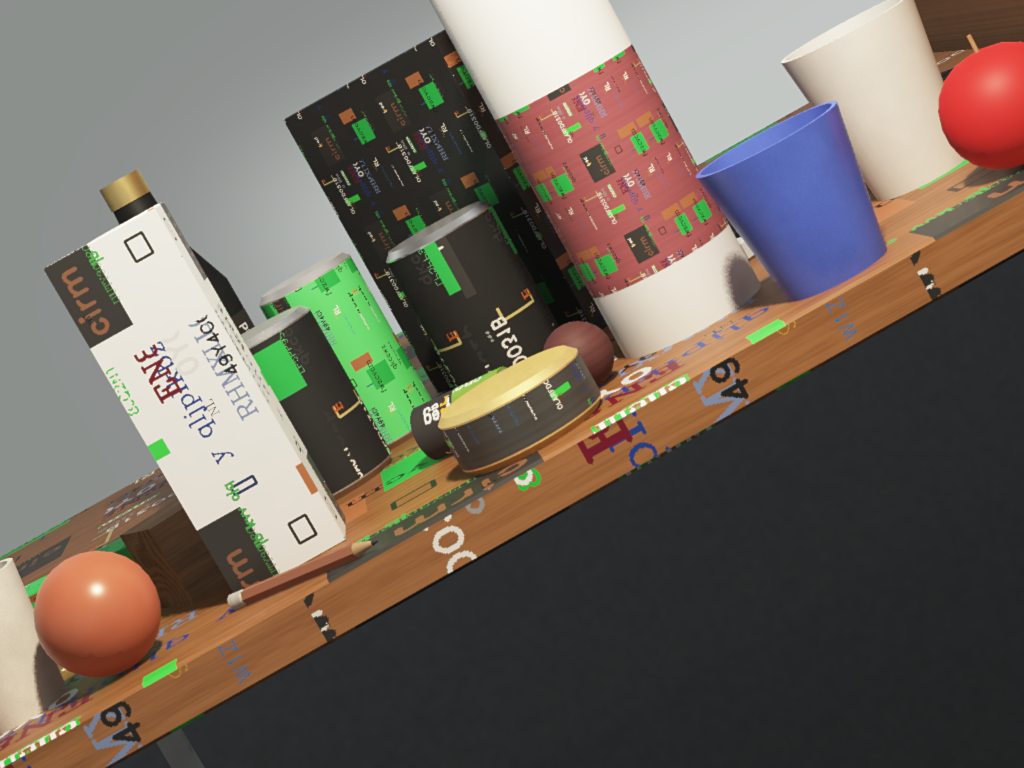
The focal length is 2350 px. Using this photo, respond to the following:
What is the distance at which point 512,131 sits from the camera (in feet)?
4.282

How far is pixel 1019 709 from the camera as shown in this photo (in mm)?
2964

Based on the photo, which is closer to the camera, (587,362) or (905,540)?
(587,362)

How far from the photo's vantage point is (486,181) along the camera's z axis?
148.1 centimetres

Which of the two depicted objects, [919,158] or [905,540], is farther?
[905,540]

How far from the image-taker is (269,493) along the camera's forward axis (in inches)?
49.67

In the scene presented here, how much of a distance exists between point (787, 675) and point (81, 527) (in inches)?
70.56

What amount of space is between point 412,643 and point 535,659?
669 mm

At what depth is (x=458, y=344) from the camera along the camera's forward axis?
4.701ft

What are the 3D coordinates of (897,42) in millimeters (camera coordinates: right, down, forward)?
(221, -195, 1345)

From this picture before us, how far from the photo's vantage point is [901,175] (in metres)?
1.366

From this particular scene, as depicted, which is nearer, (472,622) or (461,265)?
(461,265)

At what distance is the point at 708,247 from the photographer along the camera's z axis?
1304 mm

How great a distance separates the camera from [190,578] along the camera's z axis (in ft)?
4.365

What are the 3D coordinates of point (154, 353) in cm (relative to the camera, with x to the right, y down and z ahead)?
(-19.0, -1.6, 124.8)

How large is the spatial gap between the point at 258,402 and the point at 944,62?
0.805 meters

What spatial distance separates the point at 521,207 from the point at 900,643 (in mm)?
2079
